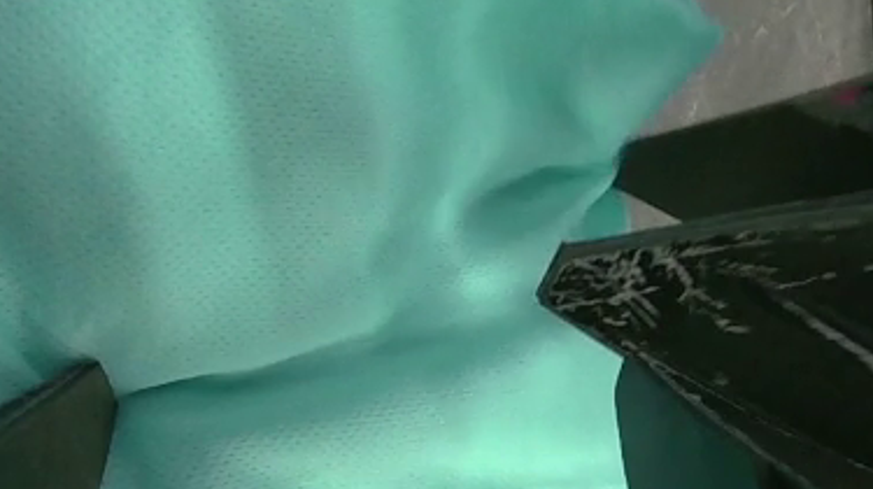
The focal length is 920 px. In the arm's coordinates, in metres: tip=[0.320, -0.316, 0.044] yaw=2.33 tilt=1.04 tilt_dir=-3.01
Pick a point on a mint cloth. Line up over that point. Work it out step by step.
Mint cloth: at (261, 47)
Going straight down, the gripper lands at: (285, 370)
Error right in the image ≈ -0.018 m
Error up in the image ≈ 0.053 m
Image right, in the arm's axes = (cos(yaw), sin(yaw)) = (cos(2.33), sin(2.33)) = (-0.688, 0.725)
Image up, in the arm's axes = (-sin(yaw), cos(yaw)) = (-0.725, -0.688)
Move = error right × image right + error up × image up = -0.018 × (-0.688, 0.725) + 0.053 × (-0.725, -0.688) = (-0.026, -0.050) m
Target = tip + move = (0.320, -0.316) + (-0.026, -0.050) = (0.294, -0.366) m
Length of the move = √((-0.026)² + (-0.050)²) = 0.056 m
Lined up to begin with (within 0.02 m)? 0.056 ≥ 0.02, so no
